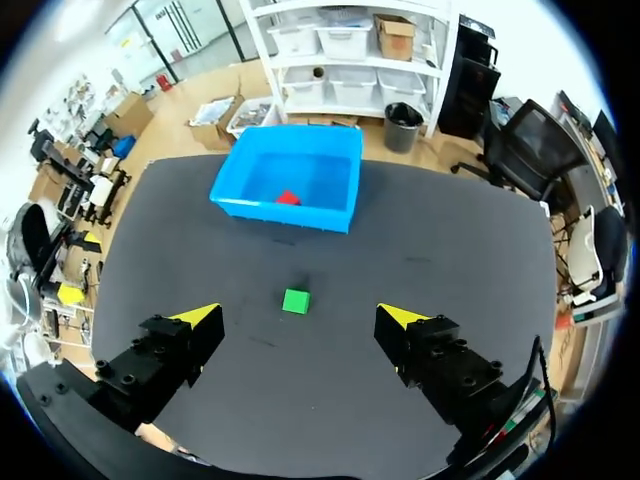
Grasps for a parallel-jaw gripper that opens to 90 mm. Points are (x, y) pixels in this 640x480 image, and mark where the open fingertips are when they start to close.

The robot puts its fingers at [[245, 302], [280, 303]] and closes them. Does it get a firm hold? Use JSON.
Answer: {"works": false, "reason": "misses"}

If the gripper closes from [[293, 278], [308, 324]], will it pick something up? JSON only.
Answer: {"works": true}

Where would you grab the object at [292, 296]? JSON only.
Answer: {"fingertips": [[281, 298], [316, 305]]}

